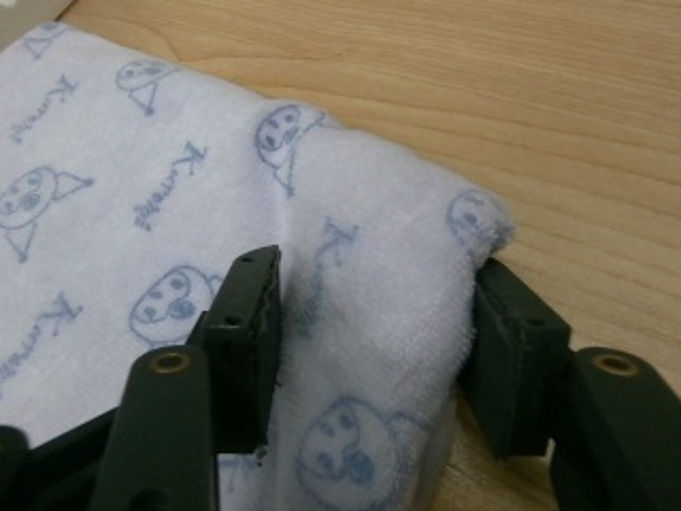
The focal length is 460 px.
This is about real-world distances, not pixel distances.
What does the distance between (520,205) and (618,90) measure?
4.5 cm

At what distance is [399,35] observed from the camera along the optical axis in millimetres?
157

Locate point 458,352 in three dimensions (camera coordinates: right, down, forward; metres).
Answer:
(0.019, 0.016, 0.077)

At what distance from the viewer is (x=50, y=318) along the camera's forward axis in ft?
0.34

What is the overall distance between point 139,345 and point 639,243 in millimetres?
117

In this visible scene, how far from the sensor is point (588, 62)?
136mm

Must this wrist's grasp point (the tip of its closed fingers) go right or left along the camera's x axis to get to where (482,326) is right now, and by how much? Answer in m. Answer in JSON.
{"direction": "right", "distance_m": 0.019}

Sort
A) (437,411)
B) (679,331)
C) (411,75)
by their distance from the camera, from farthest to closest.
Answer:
(411,75), (679,331), (437,411)

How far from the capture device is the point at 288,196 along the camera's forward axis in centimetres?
9.8

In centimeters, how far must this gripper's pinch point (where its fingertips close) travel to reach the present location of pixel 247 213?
3.2

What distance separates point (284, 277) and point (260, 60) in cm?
11.1

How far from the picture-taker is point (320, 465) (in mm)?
82

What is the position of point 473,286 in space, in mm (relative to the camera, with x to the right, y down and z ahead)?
(23, 5, 80)

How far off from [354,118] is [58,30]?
0.11 m

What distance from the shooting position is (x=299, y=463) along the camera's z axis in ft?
0.25

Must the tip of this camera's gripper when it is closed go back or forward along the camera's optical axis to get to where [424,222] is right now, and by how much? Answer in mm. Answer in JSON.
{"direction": "back", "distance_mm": 33}

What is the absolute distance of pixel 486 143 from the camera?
0.13m

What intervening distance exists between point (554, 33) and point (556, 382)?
0.389ft

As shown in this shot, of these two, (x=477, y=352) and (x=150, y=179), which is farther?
(x=150, y=179)

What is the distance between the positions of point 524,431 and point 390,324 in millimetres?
26

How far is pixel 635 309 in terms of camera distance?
105 mm

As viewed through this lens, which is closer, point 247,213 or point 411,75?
point 247,213

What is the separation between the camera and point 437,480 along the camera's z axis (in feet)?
0.31

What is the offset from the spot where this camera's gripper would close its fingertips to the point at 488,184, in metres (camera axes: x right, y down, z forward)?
(0.035, -0.028, 0.013)

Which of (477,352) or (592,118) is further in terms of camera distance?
(592,118)

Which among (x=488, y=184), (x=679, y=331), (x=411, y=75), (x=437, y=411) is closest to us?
(x=437, y=411)

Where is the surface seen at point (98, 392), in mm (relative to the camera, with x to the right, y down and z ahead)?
(-48, 27, 89)
